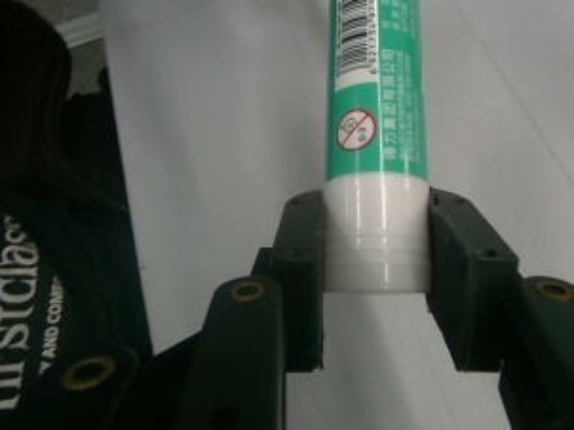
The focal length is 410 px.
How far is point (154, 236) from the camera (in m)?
0.200
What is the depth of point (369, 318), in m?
0.176
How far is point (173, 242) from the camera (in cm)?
19.8
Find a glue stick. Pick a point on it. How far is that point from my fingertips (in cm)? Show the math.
Where the fingertips would meet: pixel (370, 225), depth ~ 11.2 cm
Glue stick: pixel (375, 187), depth ~ 8.8 cm
Forward = object depth - fingertip depth = 8.8 - 11.2 = -2.4 cm
Right of the fingertips ~ -0.1 cm
Down from the fingertips ~ -0.9 cm
Distance = sqrt(forward**2 + right**2 + down**2) = sqrt((-2.4)**2 + (-0.1)**2 + (-0.9)**2) = 2.6 cm
